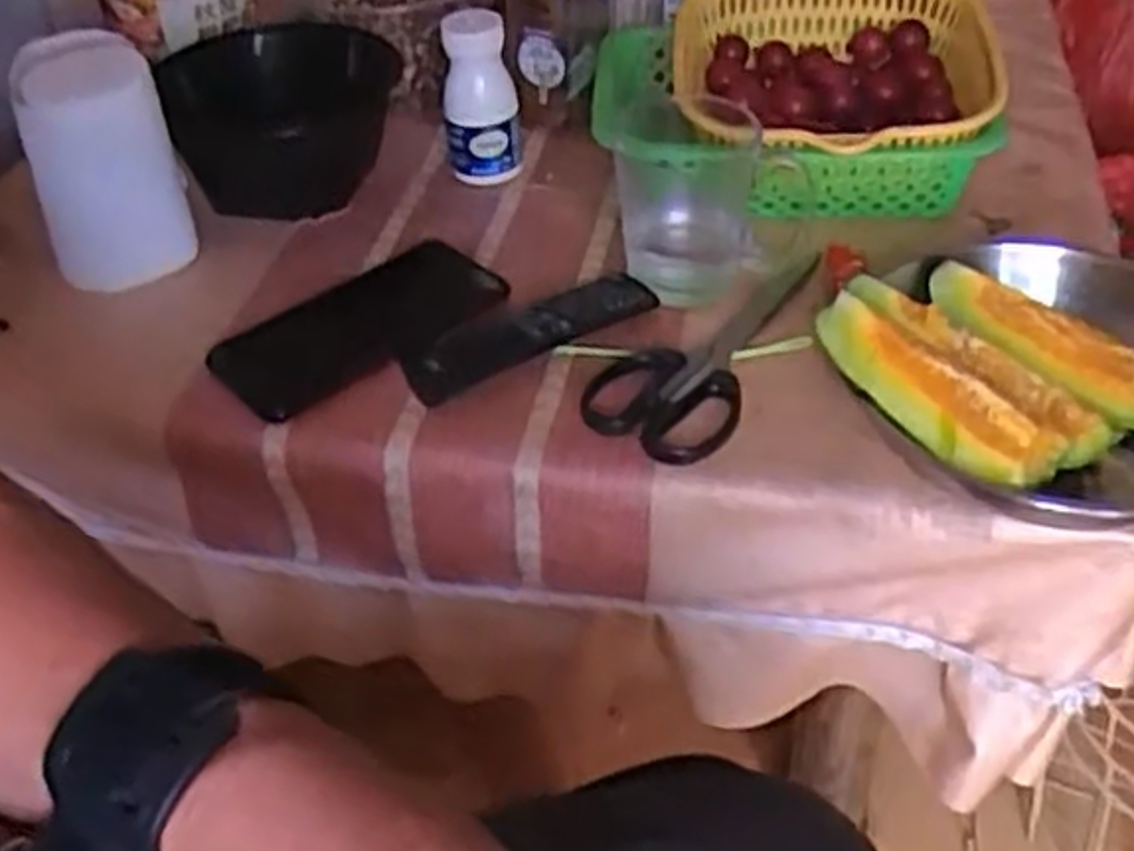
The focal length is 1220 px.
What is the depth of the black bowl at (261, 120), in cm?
82.4
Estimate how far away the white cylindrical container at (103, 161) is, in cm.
73.6
